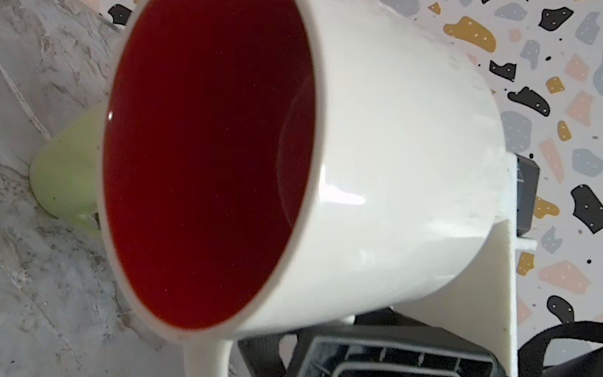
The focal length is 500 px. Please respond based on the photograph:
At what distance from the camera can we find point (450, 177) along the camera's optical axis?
4.55 inches

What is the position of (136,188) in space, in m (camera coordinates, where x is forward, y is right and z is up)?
(0.126, -0.044, 0.000)

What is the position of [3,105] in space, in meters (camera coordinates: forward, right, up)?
(0.389, -0.257, 0.066)

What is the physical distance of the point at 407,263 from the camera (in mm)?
116

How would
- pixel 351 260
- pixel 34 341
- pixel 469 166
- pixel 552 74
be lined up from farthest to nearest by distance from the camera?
1. pixel 552 74
2. pixel 34 341
3. pixel 469 166
4. pixel 351 260

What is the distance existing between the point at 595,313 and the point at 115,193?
72.3 cm

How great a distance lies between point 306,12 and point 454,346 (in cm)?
12.6

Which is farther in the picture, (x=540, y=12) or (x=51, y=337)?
(x=540, y=12)

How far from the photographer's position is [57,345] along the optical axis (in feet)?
1.210

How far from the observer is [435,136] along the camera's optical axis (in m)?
0.109

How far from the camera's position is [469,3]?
0.763 metres

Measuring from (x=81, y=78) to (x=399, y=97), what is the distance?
0.509 m

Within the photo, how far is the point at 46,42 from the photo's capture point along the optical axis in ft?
1.563

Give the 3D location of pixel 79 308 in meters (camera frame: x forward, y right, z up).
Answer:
(0.403, -0.187, -0.093)

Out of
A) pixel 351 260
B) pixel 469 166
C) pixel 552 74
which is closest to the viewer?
pixel 351 260

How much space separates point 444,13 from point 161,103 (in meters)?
0.721

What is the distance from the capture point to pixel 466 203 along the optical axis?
124 mm

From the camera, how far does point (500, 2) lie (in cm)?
75.4

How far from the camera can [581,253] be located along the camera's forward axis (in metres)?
0.713

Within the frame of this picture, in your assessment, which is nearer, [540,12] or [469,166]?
[469,166]

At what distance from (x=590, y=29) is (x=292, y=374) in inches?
29.82
